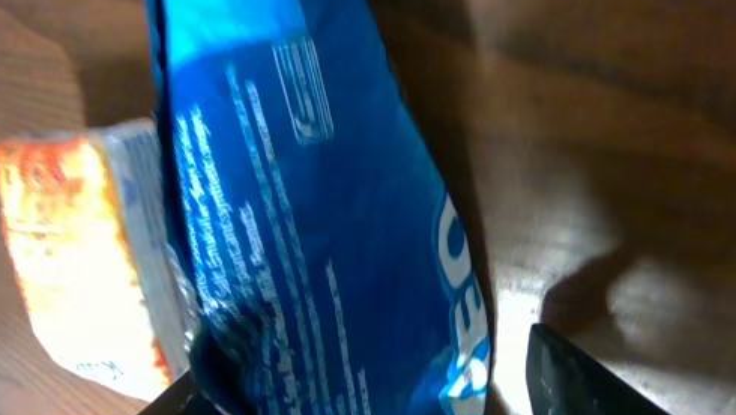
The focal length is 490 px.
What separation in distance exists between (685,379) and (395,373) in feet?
0.172

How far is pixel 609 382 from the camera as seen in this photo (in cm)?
7.0

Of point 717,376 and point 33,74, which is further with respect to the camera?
point 33,74

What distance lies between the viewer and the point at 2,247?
22.4 centimetres

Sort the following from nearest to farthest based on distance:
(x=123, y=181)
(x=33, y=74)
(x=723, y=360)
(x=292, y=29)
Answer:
(x=292, y=29), (x=723, y=360), (x=123, y=181), (x=33, y=74)

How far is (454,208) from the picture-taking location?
3.56 inches

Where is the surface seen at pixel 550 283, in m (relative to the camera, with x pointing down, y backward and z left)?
(0.015, -0.094, -0.035)

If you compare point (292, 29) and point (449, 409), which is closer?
point (292, 29)

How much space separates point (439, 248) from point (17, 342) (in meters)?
0.262

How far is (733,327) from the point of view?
0.262ft

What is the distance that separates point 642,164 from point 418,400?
56 mm

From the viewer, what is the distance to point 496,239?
0.317 ft

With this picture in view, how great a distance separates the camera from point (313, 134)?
0.211 ft

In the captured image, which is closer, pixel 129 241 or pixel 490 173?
pixel 490 173

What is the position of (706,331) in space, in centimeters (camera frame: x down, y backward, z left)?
(2.1, -8.2, -5.8)

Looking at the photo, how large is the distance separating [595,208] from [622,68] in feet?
0.078

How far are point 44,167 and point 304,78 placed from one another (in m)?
0.087

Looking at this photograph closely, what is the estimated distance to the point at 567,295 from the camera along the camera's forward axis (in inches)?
3.66

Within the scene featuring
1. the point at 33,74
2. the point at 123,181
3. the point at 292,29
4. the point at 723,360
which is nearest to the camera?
the point at 292,29

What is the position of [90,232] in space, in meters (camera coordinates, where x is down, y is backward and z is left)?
(0.006, -0.115, 0.065)

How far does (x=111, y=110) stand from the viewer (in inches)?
5.85

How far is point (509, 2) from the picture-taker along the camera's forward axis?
8.2 cm

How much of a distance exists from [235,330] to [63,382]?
0.224m
